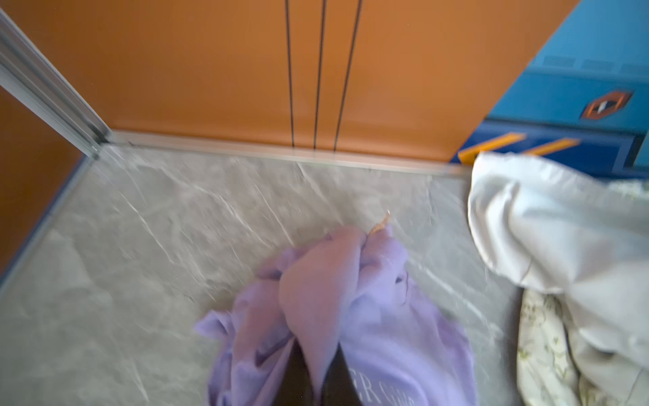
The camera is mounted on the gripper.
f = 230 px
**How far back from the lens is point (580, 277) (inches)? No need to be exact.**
around 9 in

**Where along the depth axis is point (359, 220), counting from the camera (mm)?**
around 320 mm

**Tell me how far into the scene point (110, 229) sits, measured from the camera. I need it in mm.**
around 295 mm

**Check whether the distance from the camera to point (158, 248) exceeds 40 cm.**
no

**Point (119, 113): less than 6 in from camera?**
no

